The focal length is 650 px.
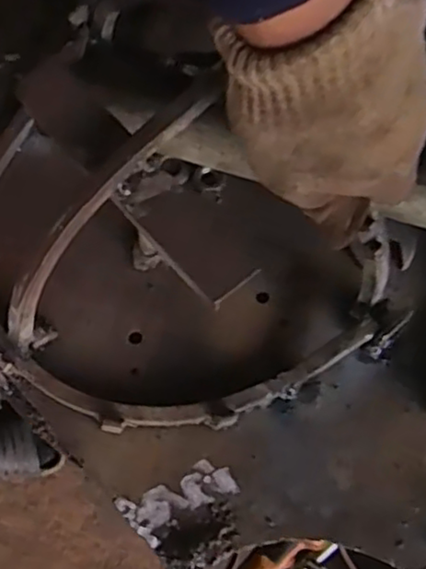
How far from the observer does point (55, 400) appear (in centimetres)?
34.4

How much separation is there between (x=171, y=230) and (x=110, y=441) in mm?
123

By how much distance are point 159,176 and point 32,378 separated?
0.13 meters

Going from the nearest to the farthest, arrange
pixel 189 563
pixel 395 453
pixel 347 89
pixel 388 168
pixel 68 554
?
pixel 347 89 → pixel 388 168 → pixel 189 563 → pixel 395 453 → pixel 68 554

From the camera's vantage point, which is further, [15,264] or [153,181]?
[15,264]

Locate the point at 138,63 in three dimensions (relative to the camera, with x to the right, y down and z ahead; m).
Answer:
(-0.047, -0.135, 0.421)

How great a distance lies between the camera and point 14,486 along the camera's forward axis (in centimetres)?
105.0

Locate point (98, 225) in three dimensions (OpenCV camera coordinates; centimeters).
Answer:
(-6.7, -3.4, 38.2)

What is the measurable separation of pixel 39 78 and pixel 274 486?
237 mm

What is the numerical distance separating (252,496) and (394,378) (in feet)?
0.35

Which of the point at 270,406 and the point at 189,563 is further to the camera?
the point at 270,406

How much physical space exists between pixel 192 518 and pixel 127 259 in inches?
6.00

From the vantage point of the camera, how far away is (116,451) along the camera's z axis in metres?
0.34

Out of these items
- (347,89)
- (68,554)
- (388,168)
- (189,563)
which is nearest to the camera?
(347,89)

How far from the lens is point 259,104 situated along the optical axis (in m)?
0.26

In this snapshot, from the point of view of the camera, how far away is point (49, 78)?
31.5 cm

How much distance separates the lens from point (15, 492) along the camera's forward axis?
1050 millimetres

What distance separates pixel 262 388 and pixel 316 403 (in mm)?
33

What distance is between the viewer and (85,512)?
1.04 metres

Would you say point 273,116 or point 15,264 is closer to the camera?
point 273,116

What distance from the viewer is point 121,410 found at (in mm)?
339

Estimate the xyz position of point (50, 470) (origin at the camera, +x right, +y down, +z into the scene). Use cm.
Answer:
(-27.5, 31.3, 104.9)

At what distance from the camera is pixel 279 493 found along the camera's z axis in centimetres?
33.9
